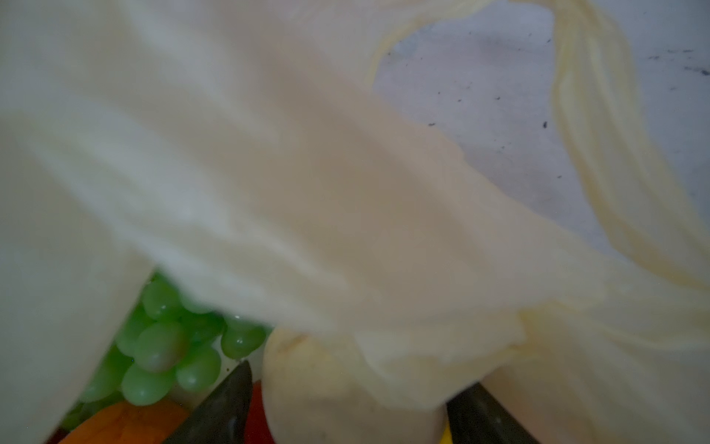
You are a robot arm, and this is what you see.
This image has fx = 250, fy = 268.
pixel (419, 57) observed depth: 15 cm.
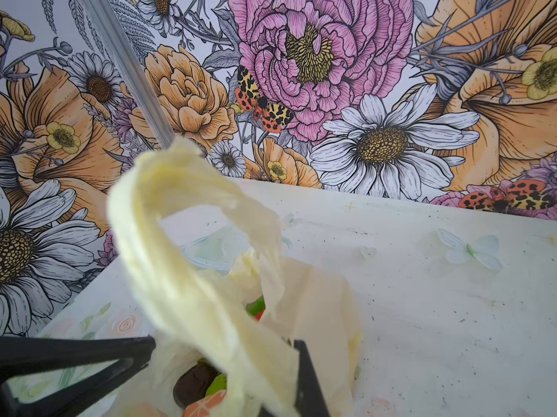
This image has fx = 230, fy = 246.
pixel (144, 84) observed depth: 68 cm.
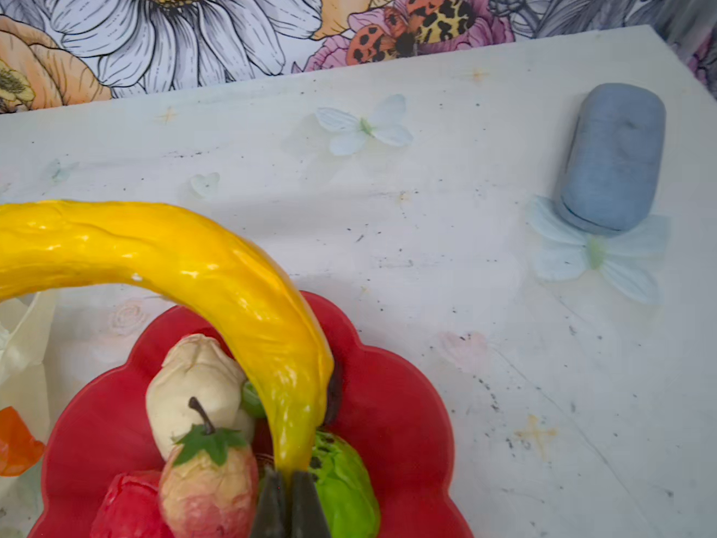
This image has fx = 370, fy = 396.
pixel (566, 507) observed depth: 25 cm.
